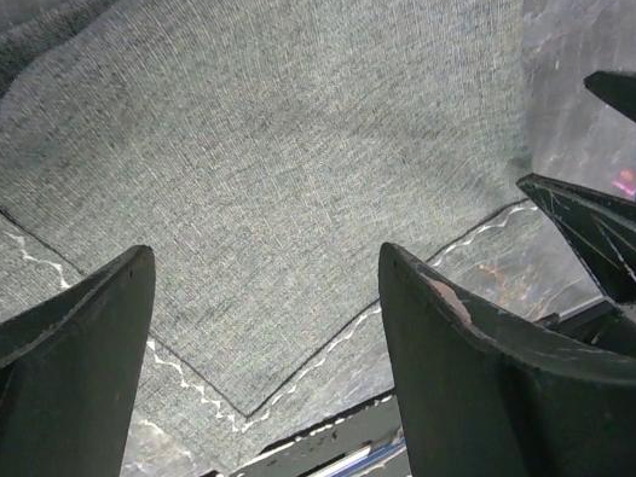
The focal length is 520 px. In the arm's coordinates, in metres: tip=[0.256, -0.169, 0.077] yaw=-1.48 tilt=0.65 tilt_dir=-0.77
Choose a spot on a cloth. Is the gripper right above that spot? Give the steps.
Cloth: pixel (253, 115)
Going straight down, the gripper lands at: (176, 168)
Gap right in the picture ≈ 0.034 m
Gap up in the picture ≈ 0.016 m
Picture right, in the arm's axes = (cos(yaw), sin(yaw)) = (cos(-1.48), sin(-1.48)) = (0.091, -0.996)
Picture up, in the arm's axes = (-sin(yaw), cos(yaw)) = (0.996, 0.091)
Move = gap right × picture right + gap up × picture up = 0.034 × (0.091, -0.996) + 0.016 × (0.996, 0.091) = (0.019, -0.032) m
New position = tip + move = (0.256, -0.169) + (0.019, -0.032) = (0.275, -0.201) m
Distance to move = √(0.019² + (-0.032)²) = 0.037 m
Lined up (within 0.02 m)? 0.037 ≥ 0.02, so no
